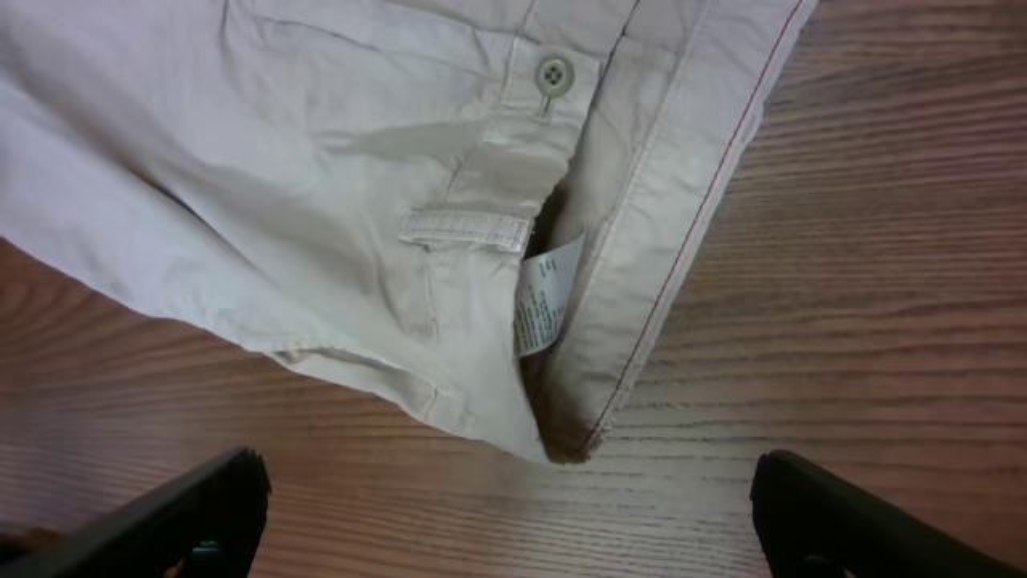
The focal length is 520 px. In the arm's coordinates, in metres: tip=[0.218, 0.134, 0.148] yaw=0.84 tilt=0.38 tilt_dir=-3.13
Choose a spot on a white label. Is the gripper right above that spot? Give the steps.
White label: at (548, 270)
Where the gripper would land: (597, 312)
Gap right in the image ≈ -0.016 m
Gap up in the image ≈ 0.025 m
Image right, in the arm's axes = (cos(yaw), sin(yaw)) = (cos(0.84), sin(0.84)) = (0.667, 0.745)
Image up, in the arm's axes = (-sin(yaw), cos(yaw)) = (-0.745, 0.667)
Move = gap right · image right + gap up · image up = -0.016 · (0.667, 0.745) + 0.025 · (-0.745, 0.667) = (-0.029, 0.005) m
Target = tip + move = (0.218, 0.134) + (-0.029, 0.005) = (0.189, 0.139) m
Length of the move = √((-0.029)² + 0.005²) = 0.029 m
Lined up (within 0.02 m)? 0.029 ≥ 0.02, so no
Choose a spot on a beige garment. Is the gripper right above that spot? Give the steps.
Beige garment: at (286, 161)
Where the gripper would land: (597, 312)
Gap right in the image ≈ -0.172 m
Gap up in the image ≈ 0.073 m
Image right, in the arm's axes = (cos(yaw), sin(yaw)) = (cos(0.84), sin(0.84)) = (0.667, 0.745)
Image up, in the arm's axes = (-sin(yaw), cos(yaw)) = (-0.745, 0.667)
Move = gap right · image right + gap up · image up = -0.172 · (0.667, 0.745) + 0.073 · (-0.745, 0.667) = (-0.169, -0.079) m
Target = tip + move = (0.218, 0.134) + (-0.169, -0.079) = (0.049, 0.055) m
Length of the move = √((-0.169)² + (-0.079)²) = 0.187 m
Lined up (within 0.02 m)? 0.187 ≥ 0.02, so no
